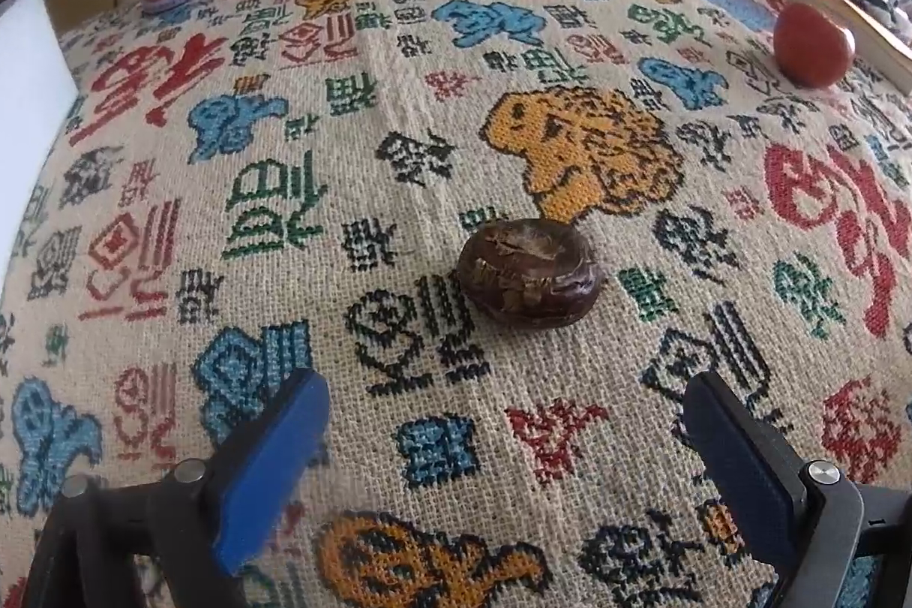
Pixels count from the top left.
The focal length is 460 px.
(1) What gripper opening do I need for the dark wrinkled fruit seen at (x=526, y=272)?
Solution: 4.4 centimetres
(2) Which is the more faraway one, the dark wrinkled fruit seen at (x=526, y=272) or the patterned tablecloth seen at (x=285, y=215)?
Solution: the patterned tablecloth
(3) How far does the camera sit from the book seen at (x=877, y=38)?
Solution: 33.9 centimetres
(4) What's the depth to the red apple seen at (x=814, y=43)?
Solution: 25.5 centimetres
